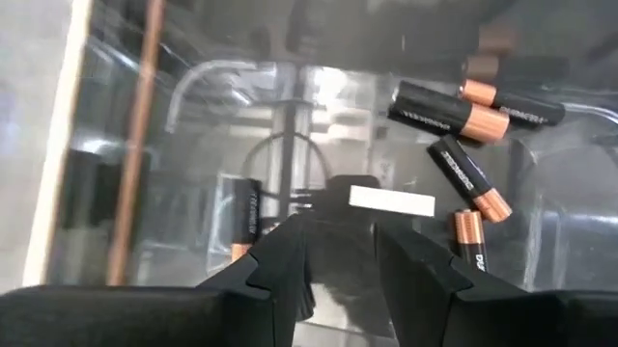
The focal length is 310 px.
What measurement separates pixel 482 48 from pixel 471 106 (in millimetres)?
35

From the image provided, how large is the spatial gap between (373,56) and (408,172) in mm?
59

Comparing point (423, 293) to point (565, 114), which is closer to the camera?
point (423, 293)

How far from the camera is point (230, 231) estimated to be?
0.15 m

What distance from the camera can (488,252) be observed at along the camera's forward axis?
14.0 cm

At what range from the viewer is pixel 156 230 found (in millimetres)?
153

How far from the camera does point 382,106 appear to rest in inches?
5.86

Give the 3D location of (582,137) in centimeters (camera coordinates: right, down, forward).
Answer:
(12.3, -1.8, 14.0)

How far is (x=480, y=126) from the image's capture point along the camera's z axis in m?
0.13

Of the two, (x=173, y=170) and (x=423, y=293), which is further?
(x=173, y=170)

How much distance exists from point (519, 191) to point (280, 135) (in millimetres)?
113

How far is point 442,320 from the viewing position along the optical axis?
0.06 m

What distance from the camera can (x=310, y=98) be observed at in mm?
152

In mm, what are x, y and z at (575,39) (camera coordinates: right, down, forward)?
(122, -64, 144)

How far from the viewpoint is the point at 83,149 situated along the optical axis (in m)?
0.16

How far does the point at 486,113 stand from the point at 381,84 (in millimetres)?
48

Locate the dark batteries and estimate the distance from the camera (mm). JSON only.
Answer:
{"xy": [462, 118], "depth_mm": 135}

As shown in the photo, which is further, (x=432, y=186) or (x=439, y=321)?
(x=432, y=186)
